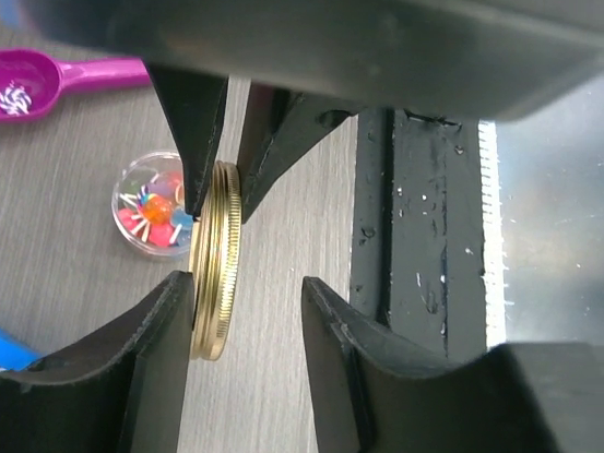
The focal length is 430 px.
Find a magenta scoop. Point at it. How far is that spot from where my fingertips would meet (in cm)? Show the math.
Where the fingertips would meet: pixel (245, 276), depth ≈ 14.9 cm
Magenta scoop: pixel (15, 84), depth ≈ 37.2 cm
Ahead = object depth - fingertip depth = 37.2 - 14.9 = 22.3 cm
Right of the fingertips ≈ -20.6 cm
Down from the fingertips ≈ -14.0 cm
Straight-line distance = sqrt(ahead^2 + right^2 + down^2) = sqrt(22.3^2 + (-20.6)^2 + (-14.0)^2) = 33.4 cm
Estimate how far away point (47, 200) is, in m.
0.371
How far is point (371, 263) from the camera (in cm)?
43.9
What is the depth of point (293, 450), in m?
0.362
